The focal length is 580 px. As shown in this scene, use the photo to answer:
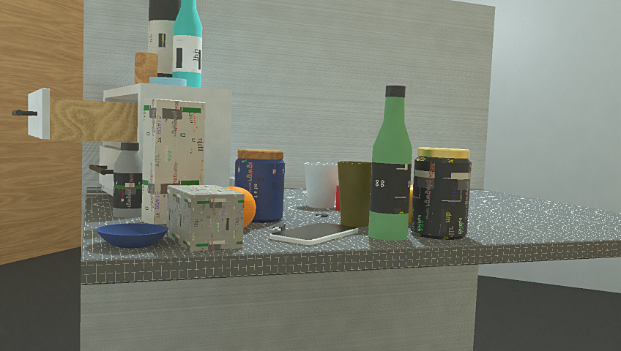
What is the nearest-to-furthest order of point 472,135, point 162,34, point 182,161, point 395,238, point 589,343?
point 395,238 → point 182,161 → point 162,34 → point 472,135 → point 589,343

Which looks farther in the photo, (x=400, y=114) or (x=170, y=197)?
(x=400, y=114)

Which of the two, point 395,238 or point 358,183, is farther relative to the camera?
point 358,183

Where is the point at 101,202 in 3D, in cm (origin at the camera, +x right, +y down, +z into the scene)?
(-41.5, 5.3, 114.3)

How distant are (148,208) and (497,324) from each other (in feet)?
7.352

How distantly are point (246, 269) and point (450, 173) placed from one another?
1.138 ft

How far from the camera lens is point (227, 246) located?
29.40 inches

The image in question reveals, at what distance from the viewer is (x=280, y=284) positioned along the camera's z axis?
5.223 feet

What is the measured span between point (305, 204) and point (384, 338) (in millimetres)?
683

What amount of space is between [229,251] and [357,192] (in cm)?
29.5

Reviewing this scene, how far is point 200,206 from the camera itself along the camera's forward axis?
2.377 ft

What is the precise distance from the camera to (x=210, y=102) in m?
1.101

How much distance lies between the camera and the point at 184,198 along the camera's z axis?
2.433 ft

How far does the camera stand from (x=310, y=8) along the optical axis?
155.3cm

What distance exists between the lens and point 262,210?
3.166 feet

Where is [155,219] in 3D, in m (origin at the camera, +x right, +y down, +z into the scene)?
(-0.244, 0.069, 0.907)

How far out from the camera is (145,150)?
91.8cm
